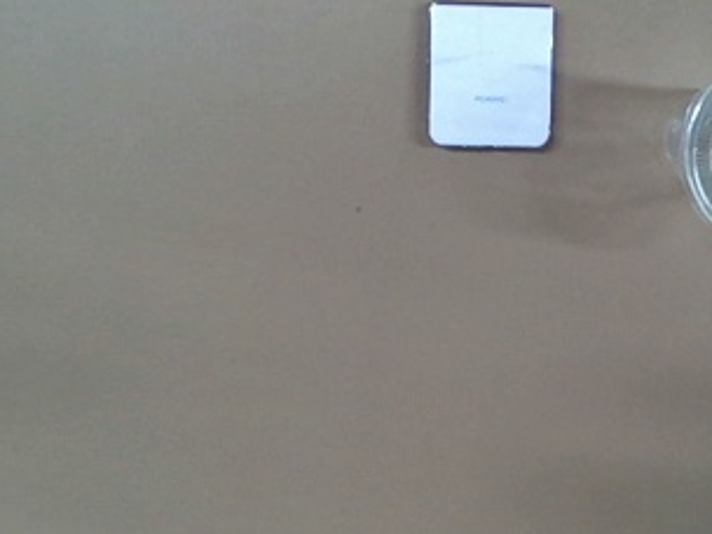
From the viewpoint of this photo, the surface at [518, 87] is 55.2 centimetres away.
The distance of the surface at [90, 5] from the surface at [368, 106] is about 18.1 centimetres.
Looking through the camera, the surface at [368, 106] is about 57.4 centimetres away.
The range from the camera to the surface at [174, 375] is 62.1 centimetres.
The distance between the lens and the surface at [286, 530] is 63.1 centimetres.
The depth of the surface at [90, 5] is 58.4 centimetres.
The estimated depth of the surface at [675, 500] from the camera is 59.5 centimetres.
